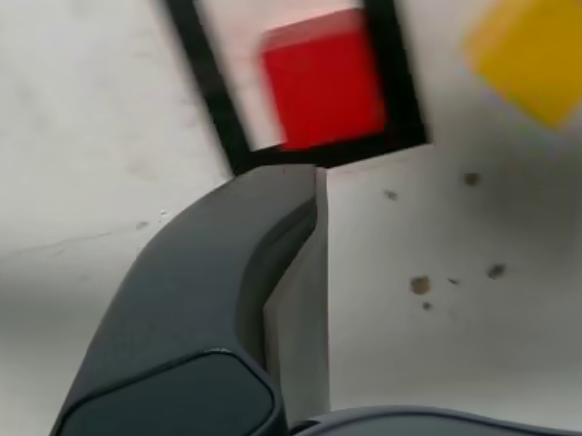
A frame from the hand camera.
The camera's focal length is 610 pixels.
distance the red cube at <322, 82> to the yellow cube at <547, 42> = 8.9 cm
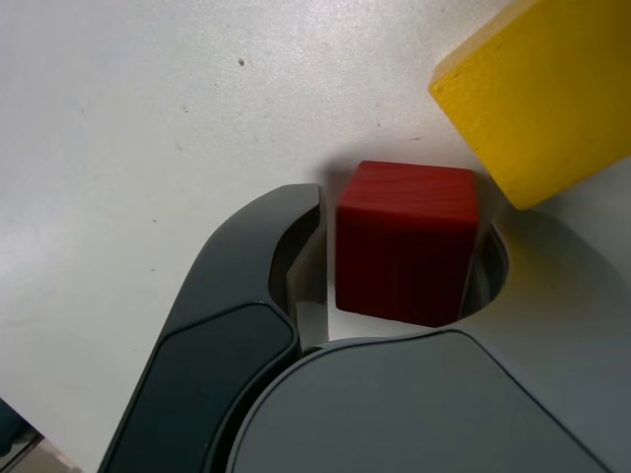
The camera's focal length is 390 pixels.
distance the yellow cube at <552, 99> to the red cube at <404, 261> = 5.3 cm
